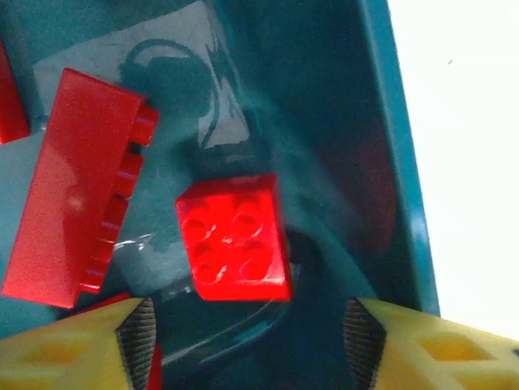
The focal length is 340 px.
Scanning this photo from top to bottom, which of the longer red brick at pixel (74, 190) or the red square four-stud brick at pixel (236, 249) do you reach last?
the red square four-stud brick
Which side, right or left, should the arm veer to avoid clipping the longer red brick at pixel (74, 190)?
right
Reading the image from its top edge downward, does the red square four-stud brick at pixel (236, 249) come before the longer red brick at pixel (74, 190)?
no
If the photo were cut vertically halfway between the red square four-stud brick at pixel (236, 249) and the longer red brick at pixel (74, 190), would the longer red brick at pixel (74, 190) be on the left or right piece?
left
